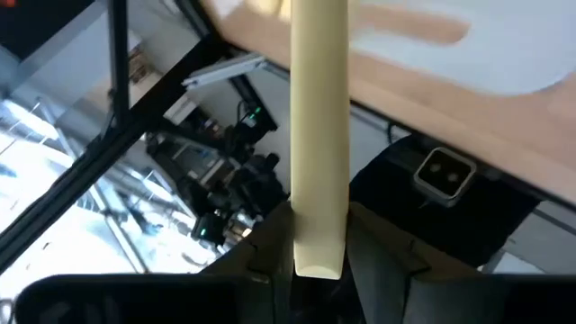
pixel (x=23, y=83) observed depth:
330.0 centimeters
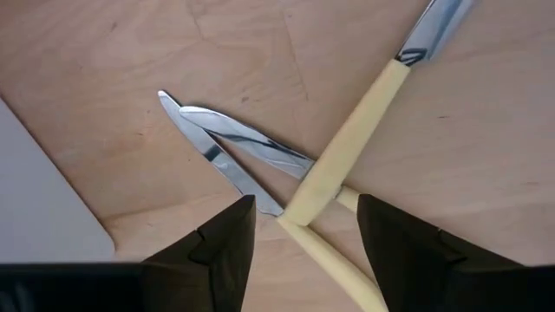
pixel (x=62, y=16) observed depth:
15.6 centimeters
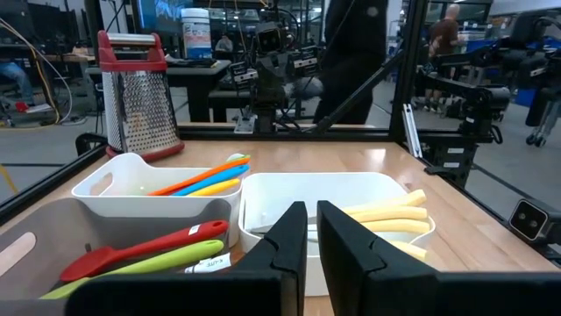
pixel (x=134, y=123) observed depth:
58.9 centimeters
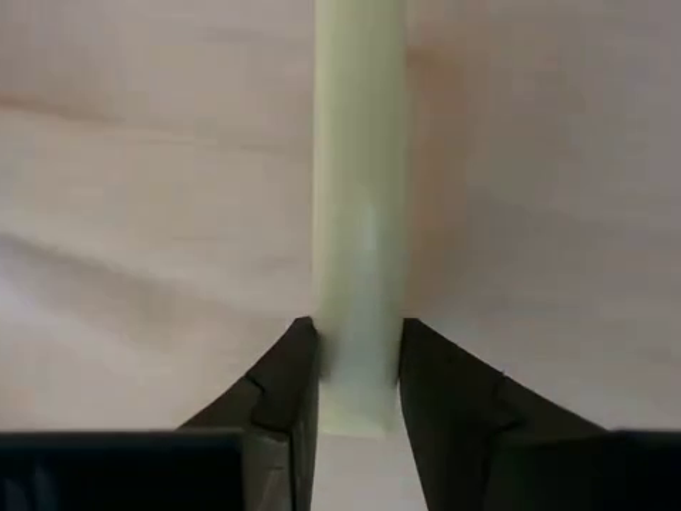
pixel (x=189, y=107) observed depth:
12.0 centimeters
